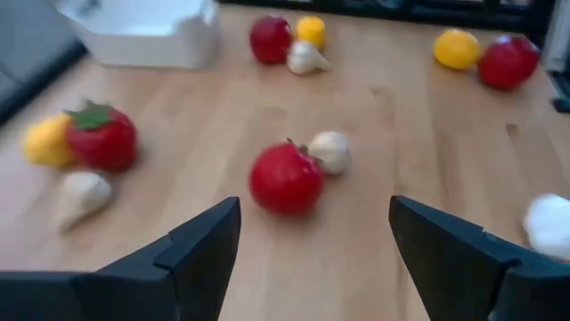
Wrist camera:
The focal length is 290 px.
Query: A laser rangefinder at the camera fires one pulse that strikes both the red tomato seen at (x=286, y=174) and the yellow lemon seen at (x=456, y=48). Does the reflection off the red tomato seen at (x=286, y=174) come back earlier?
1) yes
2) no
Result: 1
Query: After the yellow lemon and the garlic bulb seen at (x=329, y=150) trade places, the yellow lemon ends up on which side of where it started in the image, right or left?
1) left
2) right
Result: 1
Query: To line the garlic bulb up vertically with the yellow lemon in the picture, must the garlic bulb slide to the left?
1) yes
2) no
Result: 2
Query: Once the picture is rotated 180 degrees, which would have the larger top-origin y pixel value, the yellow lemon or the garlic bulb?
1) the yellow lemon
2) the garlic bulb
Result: 1
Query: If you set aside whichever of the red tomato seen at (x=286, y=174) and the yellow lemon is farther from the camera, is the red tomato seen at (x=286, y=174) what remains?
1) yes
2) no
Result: 1
